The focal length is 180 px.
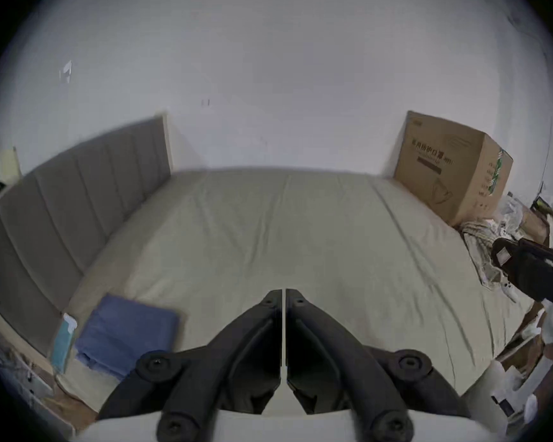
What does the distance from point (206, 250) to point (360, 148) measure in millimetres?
1038

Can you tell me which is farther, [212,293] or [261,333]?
[212,293]

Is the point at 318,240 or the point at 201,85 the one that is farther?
the point at 201,85

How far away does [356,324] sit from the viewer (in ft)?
1.01

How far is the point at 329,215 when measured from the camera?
63.9 centimetres

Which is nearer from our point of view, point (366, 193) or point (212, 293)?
point (212, 293)

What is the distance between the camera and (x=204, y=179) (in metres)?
0.89

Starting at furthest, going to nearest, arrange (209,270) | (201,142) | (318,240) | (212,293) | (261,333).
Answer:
(201,142), (318,240), (209,270), (212,293), (261,333)

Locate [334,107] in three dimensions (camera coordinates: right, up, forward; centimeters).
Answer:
(32.4, 63.9, 85.9)

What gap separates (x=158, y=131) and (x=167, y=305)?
0.88 m

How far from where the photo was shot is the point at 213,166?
1.03 metres

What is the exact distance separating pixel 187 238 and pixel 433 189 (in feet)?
3.85

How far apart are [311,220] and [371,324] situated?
386mm

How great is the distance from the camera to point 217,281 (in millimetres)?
394

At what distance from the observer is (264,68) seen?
72.6cm

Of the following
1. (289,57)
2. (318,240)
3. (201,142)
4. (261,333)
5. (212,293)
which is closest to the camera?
(261,333)

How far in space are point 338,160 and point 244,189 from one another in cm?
62.9

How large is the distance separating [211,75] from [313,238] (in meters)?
0.97

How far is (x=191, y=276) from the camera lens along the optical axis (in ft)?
1.31

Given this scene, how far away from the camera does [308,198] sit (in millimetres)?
738

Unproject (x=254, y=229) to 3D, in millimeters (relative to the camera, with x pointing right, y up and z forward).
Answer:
(-69, -27, 561)

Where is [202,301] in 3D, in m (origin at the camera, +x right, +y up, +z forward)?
(-0.159, -0.174, 0.348)

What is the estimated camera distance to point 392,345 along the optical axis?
256 millimetres
